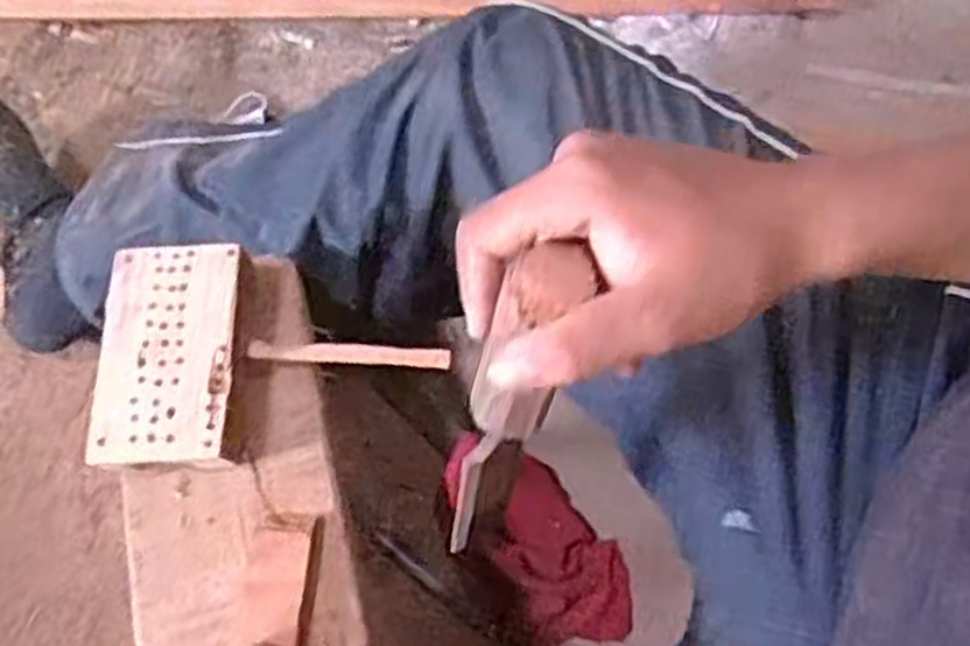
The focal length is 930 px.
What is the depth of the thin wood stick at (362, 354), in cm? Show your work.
Opposite edges: (246, 349), (452, 359)
Actual span ≈ 12.0 cm
Span in the image = sqrt((452 - 246)^2 + (359 - 349)^2) = 206 px
Depth = focal length * actual span / span in the image = 930 * 12.0 / 206 = 54.2 cm
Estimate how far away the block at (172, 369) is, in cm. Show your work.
Opposite edges: (179, 246), (150, 466)
Actual span ≈ 12.9 cm
Span in the image = sqrt((179 - 150)^2 + (466 - 246)^2) = 222 px
Depth = focal length * actual span / span in the image = 930 * 12.9 / 222 = 54.0 cm
